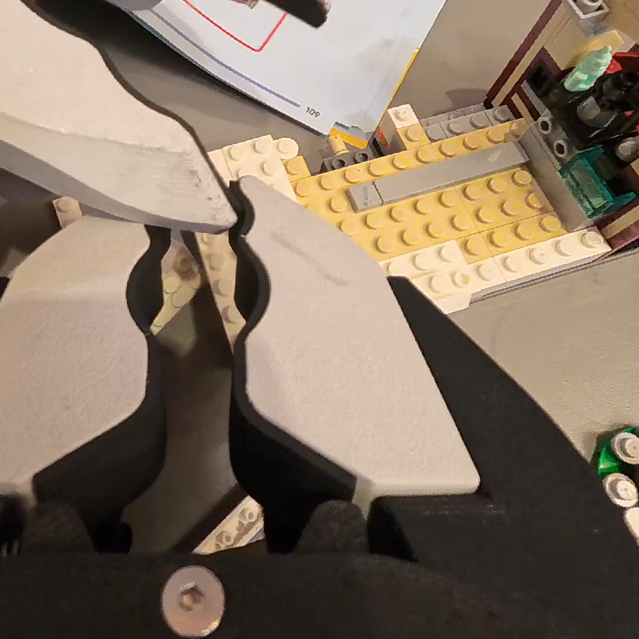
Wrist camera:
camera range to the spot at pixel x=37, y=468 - 6.3 cm.
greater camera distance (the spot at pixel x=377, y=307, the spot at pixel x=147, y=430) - The spot at pixel x=377, y=307.
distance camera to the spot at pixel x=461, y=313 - 18.7 cm.
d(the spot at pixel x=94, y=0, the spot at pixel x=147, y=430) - 20.2 cm.
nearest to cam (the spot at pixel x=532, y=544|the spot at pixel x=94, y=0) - The spot at pixel x=532, y=544.
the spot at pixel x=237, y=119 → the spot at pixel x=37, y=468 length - 15.8 cm.
